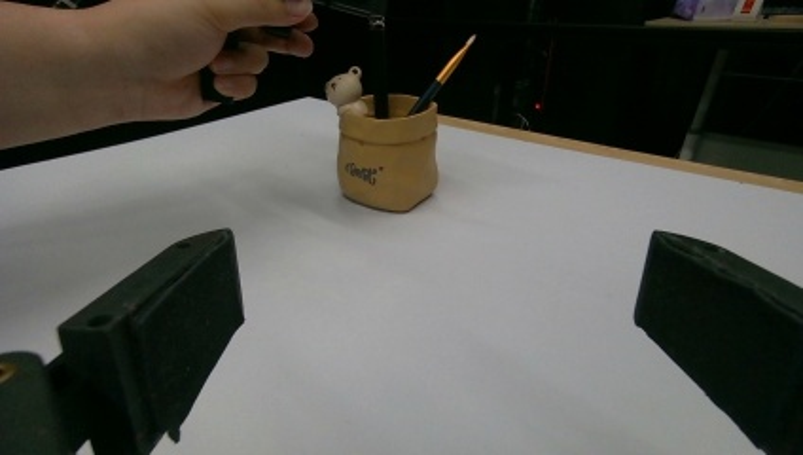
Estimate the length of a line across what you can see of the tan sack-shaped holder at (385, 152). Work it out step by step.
True span ≈ 7.6 cm
Opposite edges: (339, 153), (434, 153)
Span in the image = 434 − 339 = 95 px
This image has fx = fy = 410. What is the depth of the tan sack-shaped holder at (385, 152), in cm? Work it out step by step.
Depth = focal length × true span / span in the image = 410 × 7.6 / 95 = 32.8 cm
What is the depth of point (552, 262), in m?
0.27
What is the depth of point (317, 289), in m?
0.25
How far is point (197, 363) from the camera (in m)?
0.07
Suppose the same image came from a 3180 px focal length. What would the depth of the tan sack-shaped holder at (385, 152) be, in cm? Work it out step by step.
Depth = focal length × true span / span in the image = 3180 × 7.6 / 95 = 254.4 cm
